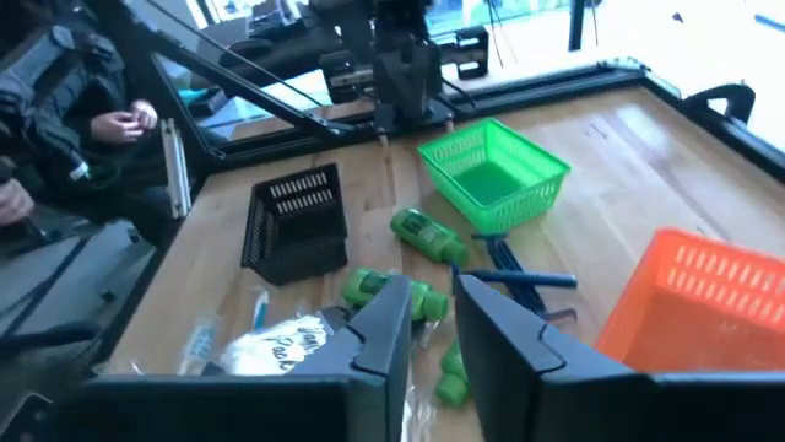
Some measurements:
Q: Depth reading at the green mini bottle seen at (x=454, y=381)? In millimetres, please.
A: 295mm
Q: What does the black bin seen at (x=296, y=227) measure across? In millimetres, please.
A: 116mm
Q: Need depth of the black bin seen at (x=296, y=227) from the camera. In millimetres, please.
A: 507mm
